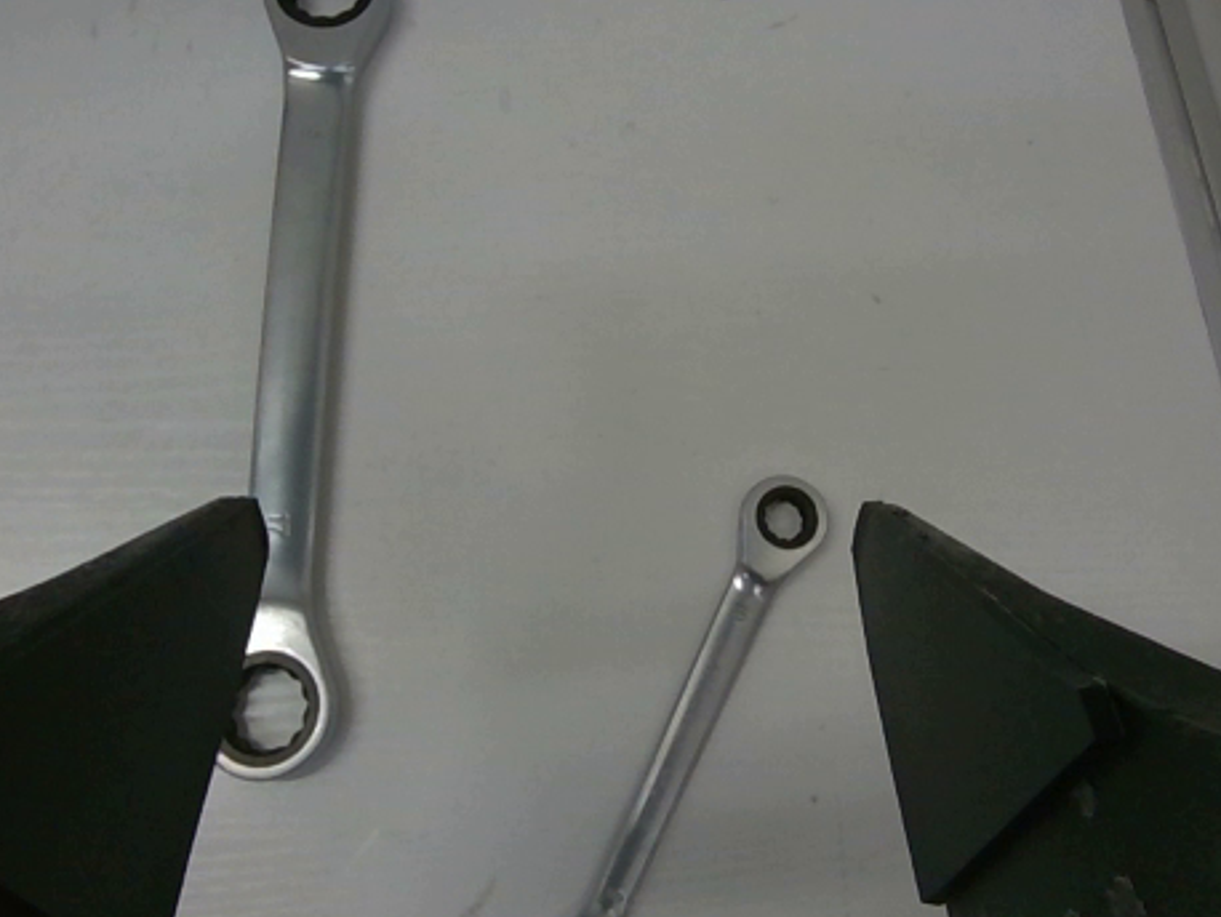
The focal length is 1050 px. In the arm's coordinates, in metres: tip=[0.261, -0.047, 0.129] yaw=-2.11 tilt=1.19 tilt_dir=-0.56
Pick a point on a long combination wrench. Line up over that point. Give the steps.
Long combination wrench: pixel (323, 49)
Spot straight below the gripper: (552, 622)
Error right in the picture ~ -0.067 m
Error up in the picture ~ 0.157 m
Picture right, in the arm's axes = (cos(yaw), sin(yaw)) = (cos(-2.11), sin(-2.11)) = (-0.513, -0.858)
Picture up, in the arm's axes = (-sin(yaw), cos(yaw)) = (0.858, -0.513)
Move = error right * picture right + error up * picture up = -0.067 * (-0.513, -0.858) + 0.157 * (0.858, -0.513) = (0.169, -0.023) m
New position = tip + move = (0.261, -0.047) + (0.169, -0.023) = (0.430, -0.070) m
Distance to move = sqrt(0.169**2 + (-0.023)**2) = 0.171 m
Lined up to begin with (within 0.02 m)? 0.171 >= 0.02, so no
